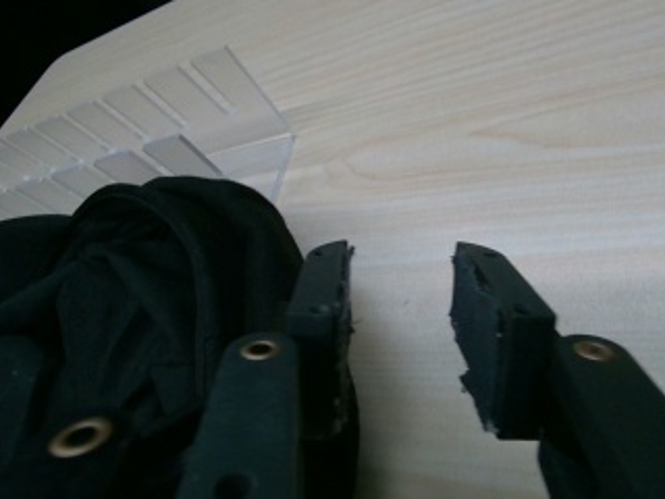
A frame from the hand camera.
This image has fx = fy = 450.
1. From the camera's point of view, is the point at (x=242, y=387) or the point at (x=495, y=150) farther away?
the point at (x=495, y=150)
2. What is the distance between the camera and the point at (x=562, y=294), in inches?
6.1 inches
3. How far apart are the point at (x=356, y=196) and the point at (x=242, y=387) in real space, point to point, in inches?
6.9 inches
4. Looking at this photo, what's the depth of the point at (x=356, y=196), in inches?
9.1 inches
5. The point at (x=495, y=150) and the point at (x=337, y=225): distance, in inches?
3.3 inches
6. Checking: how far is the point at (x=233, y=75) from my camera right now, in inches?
10.3 inches
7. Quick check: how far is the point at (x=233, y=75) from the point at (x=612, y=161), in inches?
7.9 inches
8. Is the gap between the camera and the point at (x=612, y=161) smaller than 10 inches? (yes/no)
yes
